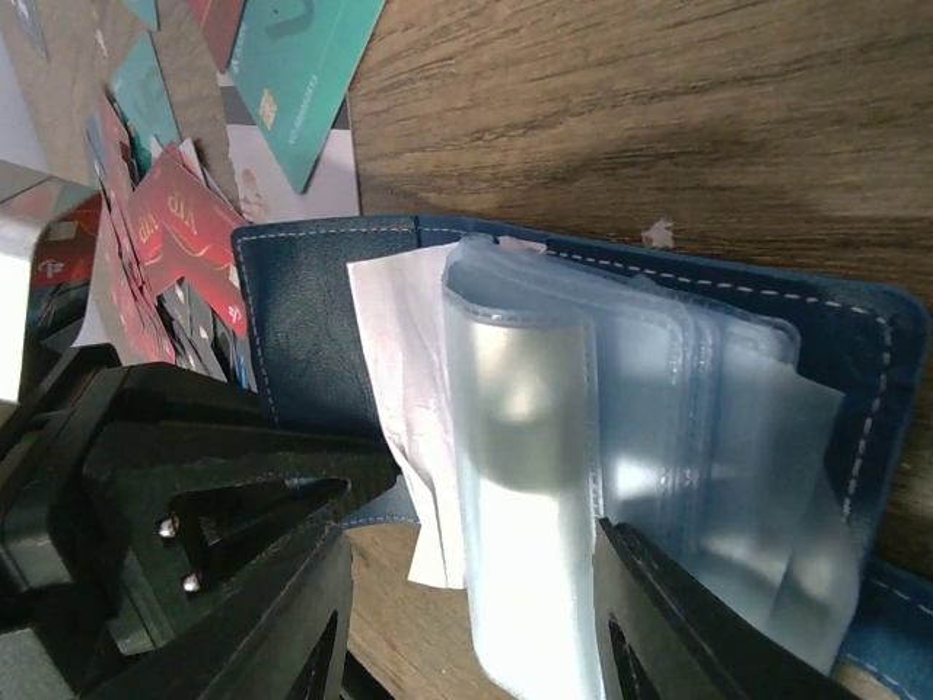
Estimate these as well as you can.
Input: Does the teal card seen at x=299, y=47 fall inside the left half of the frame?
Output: yes
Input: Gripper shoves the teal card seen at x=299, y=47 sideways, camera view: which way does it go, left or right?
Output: left
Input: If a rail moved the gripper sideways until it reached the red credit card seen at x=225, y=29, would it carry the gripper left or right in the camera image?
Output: left
